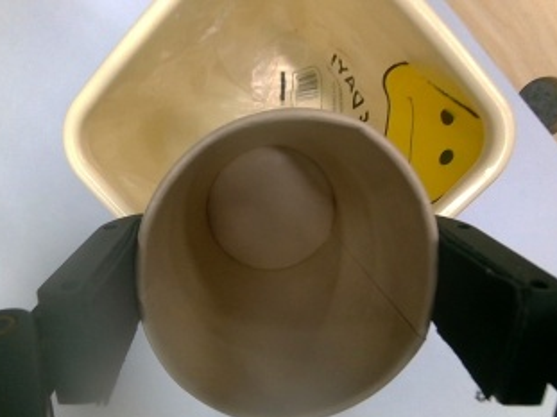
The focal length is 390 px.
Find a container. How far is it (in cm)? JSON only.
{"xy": [351, 38], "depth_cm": 22.1}
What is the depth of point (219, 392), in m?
0.094
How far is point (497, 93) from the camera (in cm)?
16.1
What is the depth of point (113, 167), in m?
0.199
